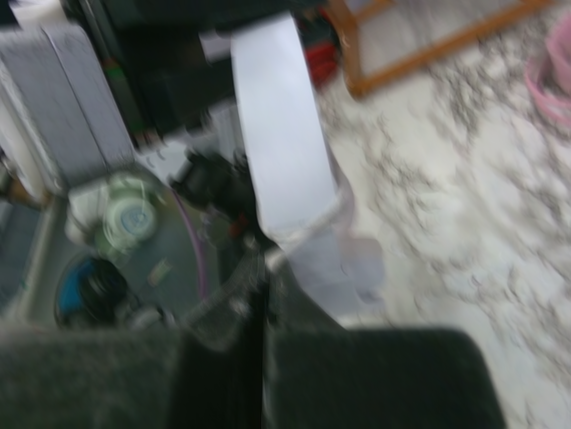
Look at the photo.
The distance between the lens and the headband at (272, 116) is 14.0 cm.
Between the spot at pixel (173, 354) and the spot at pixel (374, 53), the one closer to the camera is the spot at pixel (173, 354).
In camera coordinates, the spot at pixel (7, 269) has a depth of 183.9 cm.
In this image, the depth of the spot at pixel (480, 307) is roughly 33.6 cm.
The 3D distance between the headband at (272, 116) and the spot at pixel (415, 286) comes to 30.8 cm.
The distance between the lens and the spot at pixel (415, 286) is 38.4 cm.
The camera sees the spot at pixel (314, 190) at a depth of 13.5 cm.
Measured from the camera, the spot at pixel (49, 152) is 8.6 cm away.
